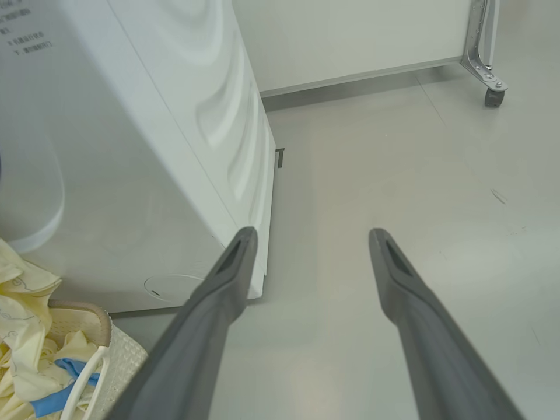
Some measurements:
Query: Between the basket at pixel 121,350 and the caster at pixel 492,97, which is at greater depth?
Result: The caster.
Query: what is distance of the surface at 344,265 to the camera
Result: Around 46.2 cm.
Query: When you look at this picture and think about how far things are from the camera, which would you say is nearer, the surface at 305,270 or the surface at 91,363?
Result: The surface at 91,363.
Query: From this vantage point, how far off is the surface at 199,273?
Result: Around 37.5 cm.
